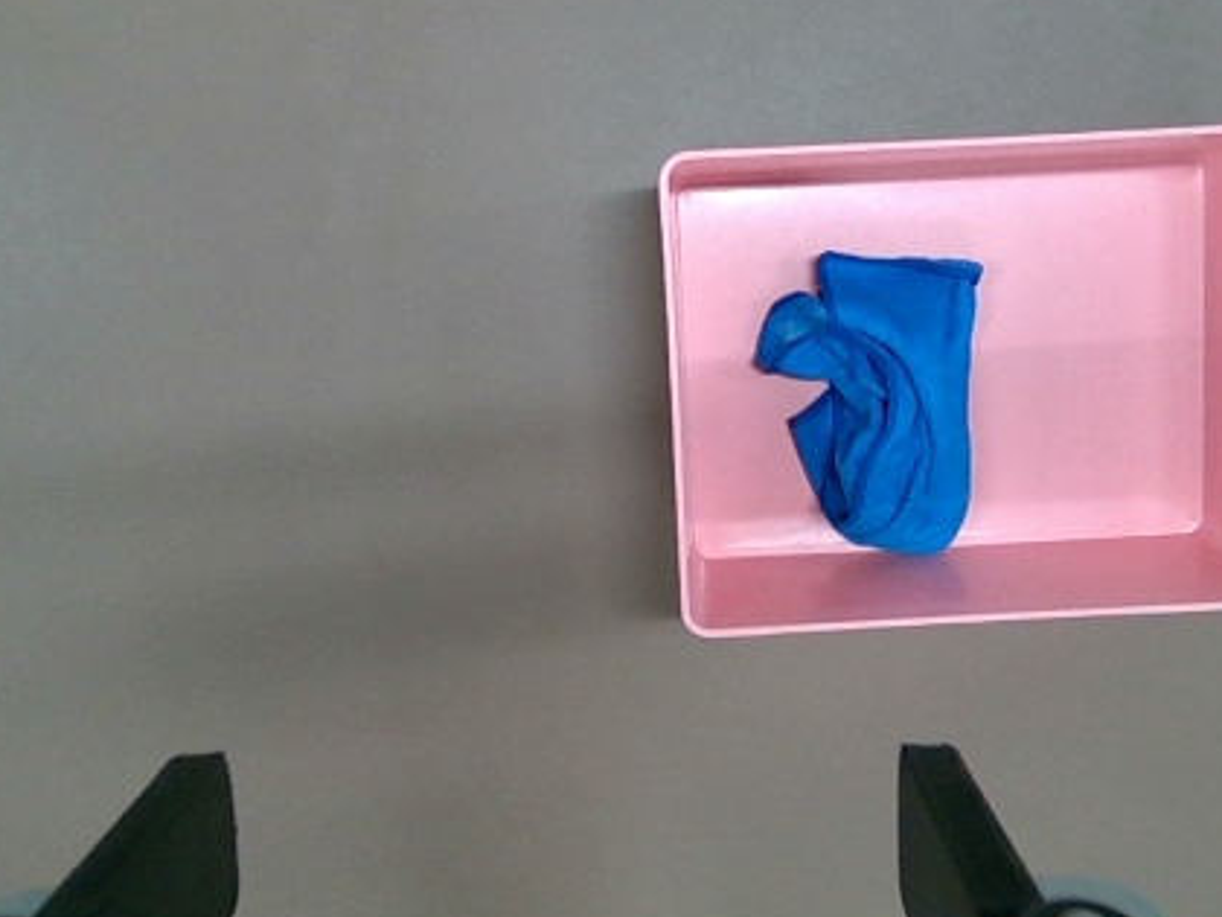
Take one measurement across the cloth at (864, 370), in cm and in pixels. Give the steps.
True size ≈ 16.0 cm
Endpoints: (858, 543), (869, 261)
Size in the image = sqrt((869 - 858)^2 + (543 - 261)^2) = 282 px
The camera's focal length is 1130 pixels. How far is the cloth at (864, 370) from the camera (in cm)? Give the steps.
Depth = focal length * true size / size in the image = 1130 * 16.0 / 282 = 64.1 cm
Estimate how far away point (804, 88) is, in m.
0.630
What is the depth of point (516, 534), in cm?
66.3
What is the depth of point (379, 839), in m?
0.687
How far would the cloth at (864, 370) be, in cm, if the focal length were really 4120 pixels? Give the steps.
Depth = focal length * true size / size in the image = 4120 * 16.0 / 282 = 233.8 cm
